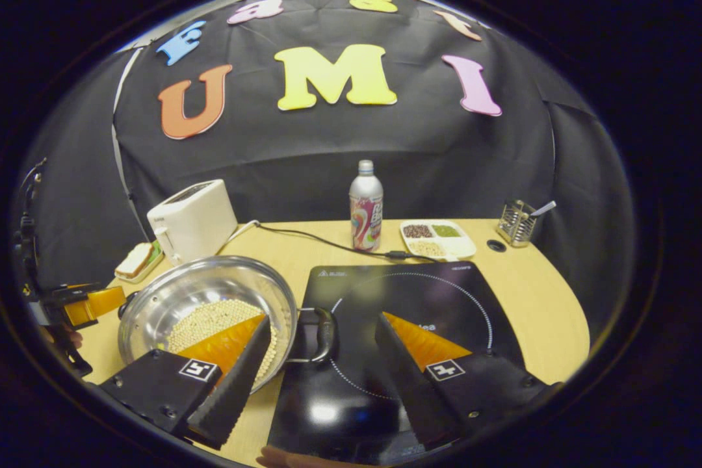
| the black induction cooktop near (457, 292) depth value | 0.243 metres |
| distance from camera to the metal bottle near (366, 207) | 0.380 metres |
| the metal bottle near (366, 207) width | 0.064 metres |
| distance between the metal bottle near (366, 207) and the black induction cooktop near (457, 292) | 0.232 metres |
